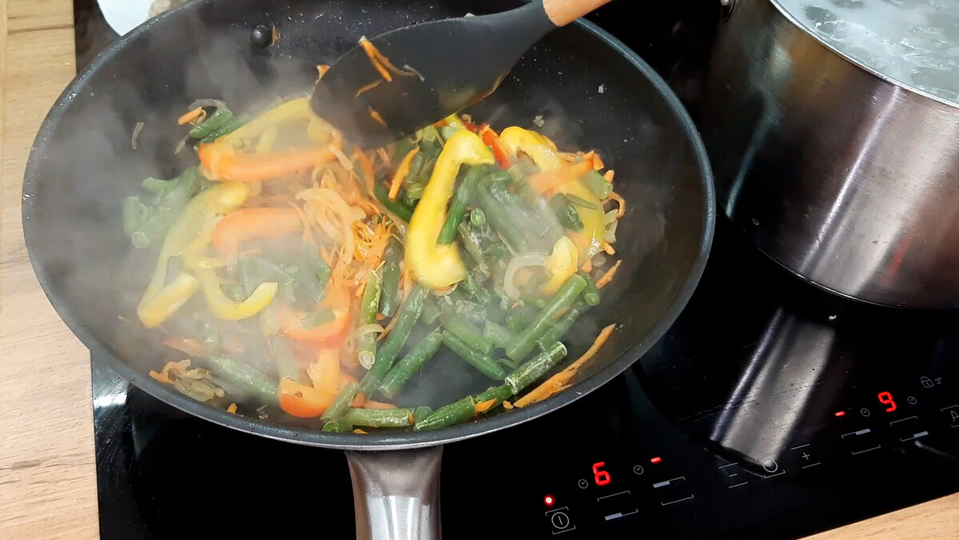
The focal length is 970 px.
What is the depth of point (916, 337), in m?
0.451
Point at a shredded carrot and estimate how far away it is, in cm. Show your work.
Pixel: (566, 373)
Endpoints: (515, 406), (614, 329)
Apparent span = sqrt((614 - 515)**2 + (406 - 329)**2) = 125 px
Physical span ~ 5.2 cm
Distance = focal length * physical span / apparent span = 970 * 5.2 / 125 = 40.4 cm
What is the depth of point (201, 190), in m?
0.467
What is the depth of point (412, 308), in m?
0.434
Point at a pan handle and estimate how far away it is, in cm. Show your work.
Pixel: (396, 493)
Endpoints: (389, 452), (404, 539)
Apparent span = sqrt((404 - 389)**2 + (539 - 452)**2) = 88 px
Physical span ~ 3.1 cm
Distance = focal length * physical span / apparent span = 970 * 3.1 / 88 = 34.2 cm
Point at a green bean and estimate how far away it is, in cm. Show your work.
Pixel: (395, 339)
Endpoints: (365, 393), (423, 287)
Apparent span = sqrt((423 - 365)**2 + (393 - 287)**2) = 121 px
Physical span ~ 5.3 cm
Distance = focal length * physical span / apparent span = 970 * 5.3 / 121 = 42.5 cm
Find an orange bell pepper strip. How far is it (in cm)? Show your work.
Pixel: (259, 162)
Endpoints: (201, 162), (336, 158)
Apparent span = sqrt((336 - 201)**2 + (162 - 158)**2) = 135 px
Physical span ~ 6.5 cm
Distance = focal length * physical span / apparent span = 970 * 6.5 / 135 = 46.7 cm
